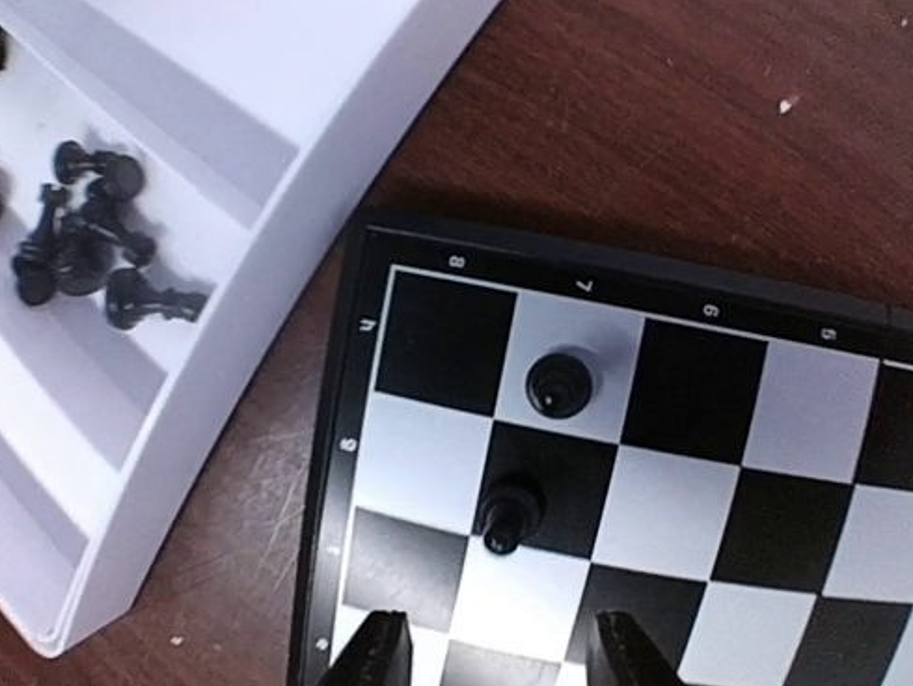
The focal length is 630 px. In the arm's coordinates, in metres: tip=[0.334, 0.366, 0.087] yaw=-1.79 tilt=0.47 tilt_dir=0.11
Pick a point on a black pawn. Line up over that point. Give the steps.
Black pawn: pixel (559, 384)
Going straight down, the gripper lands at: (536, 535)
Offset right in the picture ≈ 0.006 m
Offset up in the picture ≈ 0.037 m
Picture right, in the arm's axes = (cos(yaw), sin(yaw)) = (cos(-1.79), sin(-1.79)) = (-0.217, -0.976)
Picture up, in the arm's axes = (-sin(yaw), cos(yaw)) = (0.976, -0.217)
Move = offset right × picture right + offset up × picture up = 0.006 × (-0.217, -0.976) + 0.037 × (0.976, -0.217) = (0.035, -0.014) m
New position = tip + move = (0.334, 0.366) + (0.035, -0.014) = (0.369, 0.352) m
Distance to move = √(0.035² + (-0.014)²) = 0.038 m
Lined up before moving (within 0.02 m)? 0.038 ≥ 0.02, so no
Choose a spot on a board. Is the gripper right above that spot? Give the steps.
Board: pixel (807, 480)
Going straight down, the gripper lands at: (536, 535)
Offset right in the picture ≈ 0.069 m
Offset up in the picture ≈ 0.010 m
Picture right, in the arm's axes = (cos(yaw), sin(yaw)) = (cos(-1.79), sin(-1.79)) = (-0.217, -0.976)
Picture up, in the arm's axes = (-sin(yaw), cos(yaw)) = (0.976, -0.217)
Move = offset right × picture right + offset up × picture up = 0.069 × (-0.217, -0.976) + 0.010 × (0.976, -0.217) = (-0.005, -0.070) m
New position = tip + move = (0.334, 0.366) + (-0.005, -0.070) = (0.329, 0.296) m
Distance to move = √((-0.005)² + (-0.070)²) = 0.070 m
Lined up (within 0.02 m)? 0.070 ≥ 0.02, so no
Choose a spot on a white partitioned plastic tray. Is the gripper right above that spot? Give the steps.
White partitioned plastic tray: pixel (245, 27)
Going straight down, the gripper lands at: (536, 535)
Offset right in the picture ≈ -0.091 m
Offset up in the picture ≈ 0.149 m
Picture right, in the arm's axes = (cos(yaw), sin(yaw)) = (cos(-1.79), sin(-1.79)) = (-0.217, -0.976)
Picture up, in the arm's axes = (-sin(yaw), cos(yaw)) = (0.976, -0.217)
Move = offset right × picture right + offset up × picture up = -0.091 × (-0.217, -0.976) + 0.149 × (0.976, -0.217) = (0.165, 0.056) m
New position = tip + move = (0.334, 0.366) + (0.165, 0.056) = (0.499, 0.422) m
Distance to move = √(0.165² + 0.056²) = 0.174 m
Lined up (within 0.02 m)? 0.174 ≥ 0.02, so no
